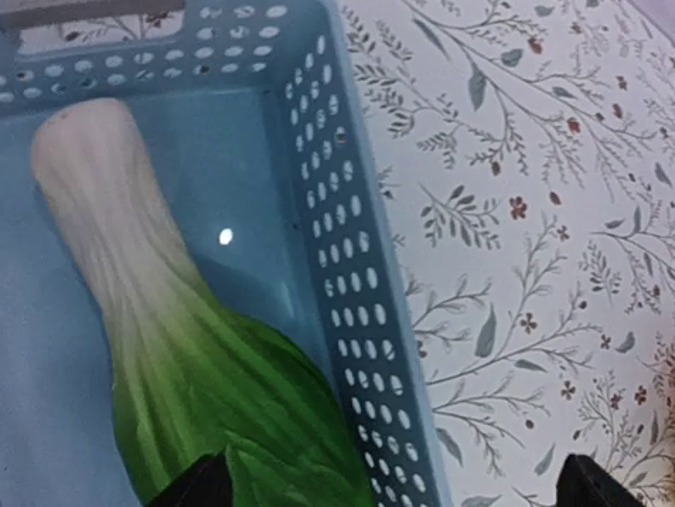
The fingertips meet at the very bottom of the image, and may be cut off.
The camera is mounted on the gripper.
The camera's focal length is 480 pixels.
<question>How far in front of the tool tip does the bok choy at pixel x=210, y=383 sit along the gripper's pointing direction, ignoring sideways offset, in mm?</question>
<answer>Roughly 62 mm.</answer>
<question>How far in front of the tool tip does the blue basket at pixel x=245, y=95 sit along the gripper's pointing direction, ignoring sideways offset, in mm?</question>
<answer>Roughly 198 mm.</answer>
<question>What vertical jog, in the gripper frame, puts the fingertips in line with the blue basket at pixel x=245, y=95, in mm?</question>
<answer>50 mm up.</answer>
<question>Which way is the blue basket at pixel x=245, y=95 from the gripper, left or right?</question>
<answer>Left.</answer>
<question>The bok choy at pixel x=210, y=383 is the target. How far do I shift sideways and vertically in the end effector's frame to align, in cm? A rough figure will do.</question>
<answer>7 cm left / 3 cm down.</answer>
